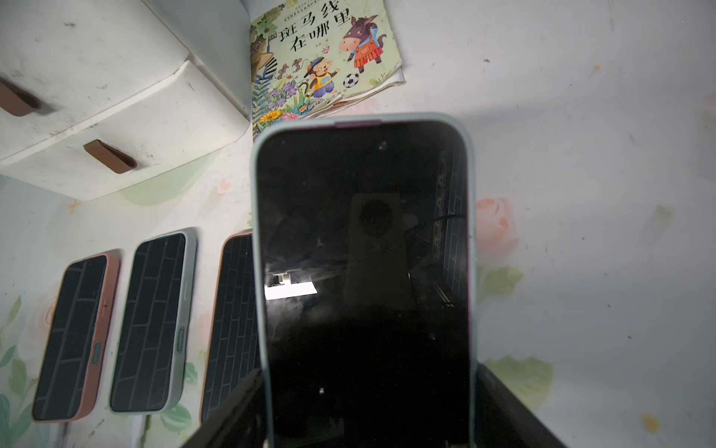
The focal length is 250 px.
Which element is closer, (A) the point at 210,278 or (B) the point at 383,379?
(B) the point at 383,379

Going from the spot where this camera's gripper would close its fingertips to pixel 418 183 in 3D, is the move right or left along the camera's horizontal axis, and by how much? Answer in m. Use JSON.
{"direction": "right", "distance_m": 0.017}

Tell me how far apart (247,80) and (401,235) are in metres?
0.308

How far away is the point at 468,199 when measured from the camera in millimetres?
77

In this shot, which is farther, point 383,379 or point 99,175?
point 99,175

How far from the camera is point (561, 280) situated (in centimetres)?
16.3

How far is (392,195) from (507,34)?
0.246 m

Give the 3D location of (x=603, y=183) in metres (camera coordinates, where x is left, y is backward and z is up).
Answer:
(-0.166, -0.172, 0.031)

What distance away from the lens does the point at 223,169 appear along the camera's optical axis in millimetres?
283

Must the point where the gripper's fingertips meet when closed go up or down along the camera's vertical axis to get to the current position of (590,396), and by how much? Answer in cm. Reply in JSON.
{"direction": "down", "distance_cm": 3.7}

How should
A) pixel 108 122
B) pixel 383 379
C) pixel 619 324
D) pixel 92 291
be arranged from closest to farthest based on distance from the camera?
pixel 383 379
pixel 619 324
pixel 108 122
pixel 92 291

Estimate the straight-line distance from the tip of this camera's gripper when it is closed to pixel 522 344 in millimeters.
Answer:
121

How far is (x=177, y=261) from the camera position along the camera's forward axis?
25.3 cm

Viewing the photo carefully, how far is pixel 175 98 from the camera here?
0.228 meters

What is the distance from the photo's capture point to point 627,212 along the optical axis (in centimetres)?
16.3

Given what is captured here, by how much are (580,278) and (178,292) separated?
12.93 inches

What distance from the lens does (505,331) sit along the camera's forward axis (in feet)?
0.538

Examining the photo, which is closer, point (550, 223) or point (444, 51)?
point (550, 223)

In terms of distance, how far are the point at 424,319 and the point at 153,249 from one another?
30.2cm

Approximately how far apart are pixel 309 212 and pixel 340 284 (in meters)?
0.023

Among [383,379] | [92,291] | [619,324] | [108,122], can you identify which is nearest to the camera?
[383,379]

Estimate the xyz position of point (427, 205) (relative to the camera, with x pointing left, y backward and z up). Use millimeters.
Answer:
(-21, -78, 8)

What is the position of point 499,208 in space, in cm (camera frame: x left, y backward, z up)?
(-10.2, -18.6, 1.7)

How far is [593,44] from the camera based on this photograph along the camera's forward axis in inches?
7.92

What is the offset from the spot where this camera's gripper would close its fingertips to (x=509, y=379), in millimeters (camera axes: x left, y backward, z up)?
(-91, -61, -34)

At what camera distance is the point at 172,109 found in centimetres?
23.6

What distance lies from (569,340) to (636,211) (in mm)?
90
